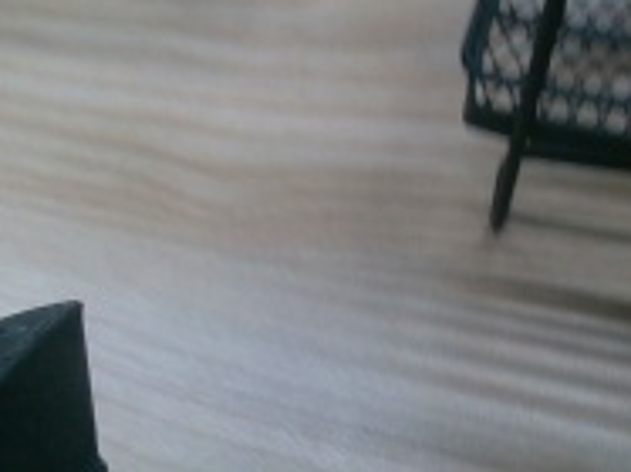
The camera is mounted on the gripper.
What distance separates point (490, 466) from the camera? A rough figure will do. Approximately 114 mm
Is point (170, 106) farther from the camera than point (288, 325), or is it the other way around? Point (170, 106)
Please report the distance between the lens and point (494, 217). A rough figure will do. Approximately 136 mm
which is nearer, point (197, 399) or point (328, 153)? Point (197, 399)
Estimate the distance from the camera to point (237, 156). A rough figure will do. Approximately 155 mm
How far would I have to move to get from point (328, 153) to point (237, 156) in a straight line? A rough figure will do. Approximately 19 mm
